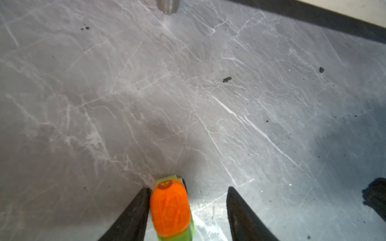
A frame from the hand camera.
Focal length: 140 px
Question: What is the lateral distance, with direction, from the gripper tips to the orange-and-green toy car at pixel (170, 208)? No need to be exact. Spell it out.
Answer: left by one centimetre

